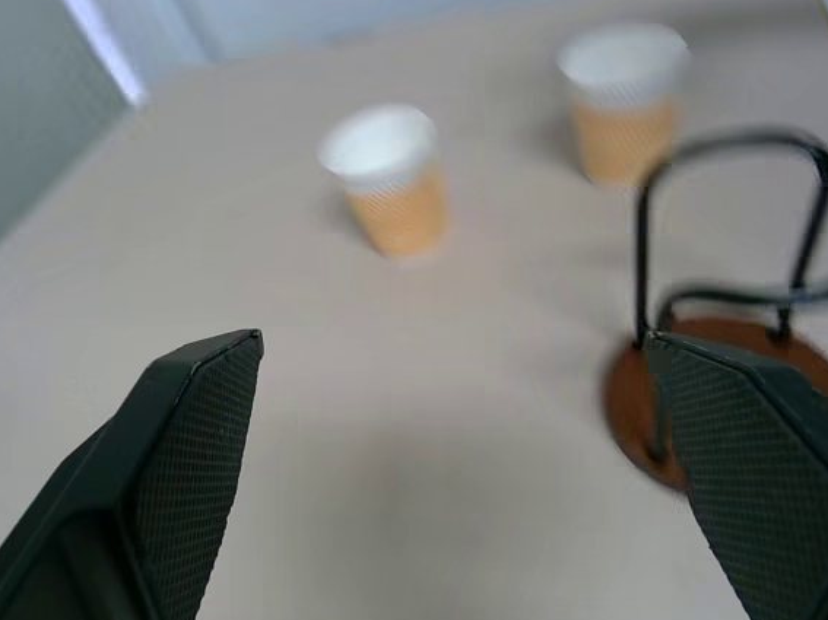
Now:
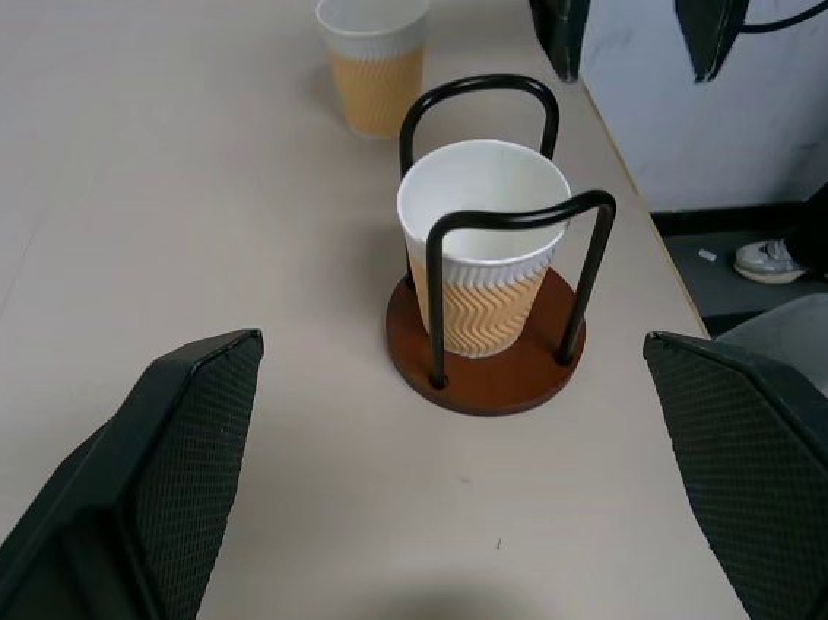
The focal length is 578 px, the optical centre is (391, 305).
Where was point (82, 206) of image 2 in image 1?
[331, 245]
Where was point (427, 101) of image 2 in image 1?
[672, 162]
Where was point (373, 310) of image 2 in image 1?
[590, 368]
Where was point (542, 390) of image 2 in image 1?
hidden
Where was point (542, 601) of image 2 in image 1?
out of view
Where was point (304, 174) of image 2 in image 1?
[534, 222]
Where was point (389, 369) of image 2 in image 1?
[606, 435]
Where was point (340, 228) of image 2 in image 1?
[567, 279]
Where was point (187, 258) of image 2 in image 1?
[415, 299]
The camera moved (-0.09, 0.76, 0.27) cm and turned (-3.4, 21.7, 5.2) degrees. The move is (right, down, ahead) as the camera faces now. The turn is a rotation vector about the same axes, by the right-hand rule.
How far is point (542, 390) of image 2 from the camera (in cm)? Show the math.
Same point in image 1: hidden, so can't triangulate
Estimated depth ≈ 27.6 cm
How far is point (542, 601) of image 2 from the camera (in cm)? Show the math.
Same point in image 1: out of view, so can't triangulate
Estimated depth ≈ 23.0 cm
